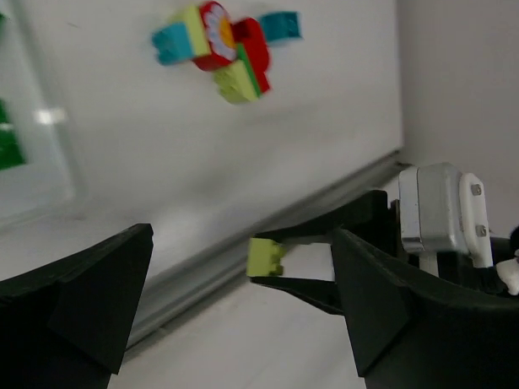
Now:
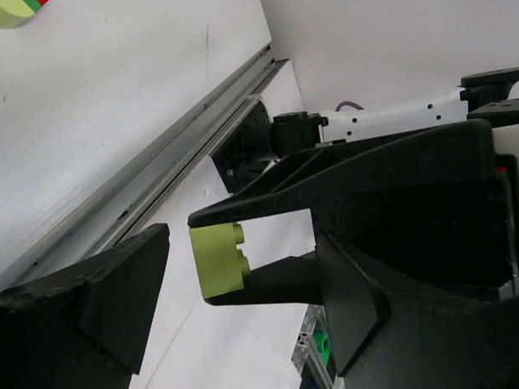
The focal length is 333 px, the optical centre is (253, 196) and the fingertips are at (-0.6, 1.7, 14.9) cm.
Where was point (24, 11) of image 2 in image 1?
[251, 97]
